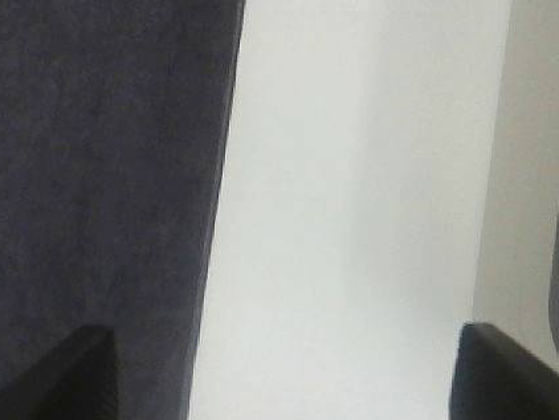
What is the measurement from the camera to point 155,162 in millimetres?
480

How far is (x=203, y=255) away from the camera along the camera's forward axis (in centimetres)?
46.7

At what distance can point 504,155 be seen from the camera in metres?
0.450

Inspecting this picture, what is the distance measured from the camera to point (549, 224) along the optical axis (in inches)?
12.07

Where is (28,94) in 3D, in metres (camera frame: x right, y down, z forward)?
(-0.185, -0.085, 0.491)

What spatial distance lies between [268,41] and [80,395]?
0.423 m

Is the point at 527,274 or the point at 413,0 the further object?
the point at 413,0

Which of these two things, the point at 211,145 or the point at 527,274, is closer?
the point at 527,274

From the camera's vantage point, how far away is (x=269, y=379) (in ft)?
1.481

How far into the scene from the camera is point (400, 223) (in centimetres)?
46.7

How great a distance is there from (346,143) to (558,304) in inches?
9.53

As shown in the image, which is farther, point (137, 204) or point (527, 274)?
point (137, 204)

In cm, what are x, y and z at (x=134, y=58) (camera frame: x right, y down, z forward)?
(-10.8, -11.2, 49.3)

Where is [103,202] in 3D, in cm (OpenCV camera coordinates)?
(-12.6, -0.6, 47.6)

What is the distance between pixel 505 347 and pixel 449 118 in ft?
1.285

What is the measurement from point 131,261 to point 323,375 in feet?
0.508

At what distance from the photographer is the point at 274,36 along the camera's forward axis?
1.620 feet

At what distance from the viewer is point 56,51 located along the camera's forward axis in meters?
0.496

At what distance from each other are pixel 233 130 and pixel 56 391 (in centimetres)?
39.9

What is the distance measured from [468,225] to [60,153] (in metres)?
0.297

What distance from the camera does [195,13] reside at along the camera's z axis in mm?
498
